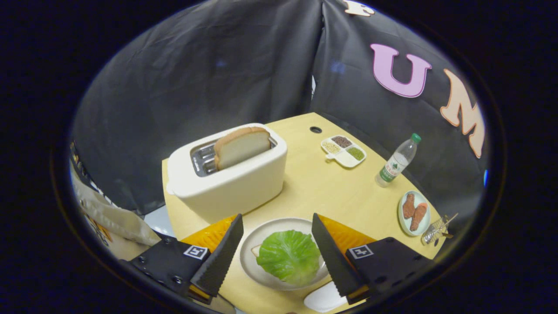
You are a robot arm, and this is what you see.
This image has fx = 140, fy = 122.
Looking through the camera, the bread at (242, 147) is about 19.8 cm away.
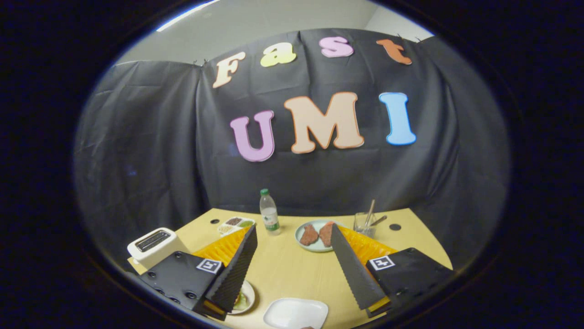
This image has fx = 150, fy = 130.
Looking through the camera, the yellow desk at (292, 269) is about 35.5 cm away.
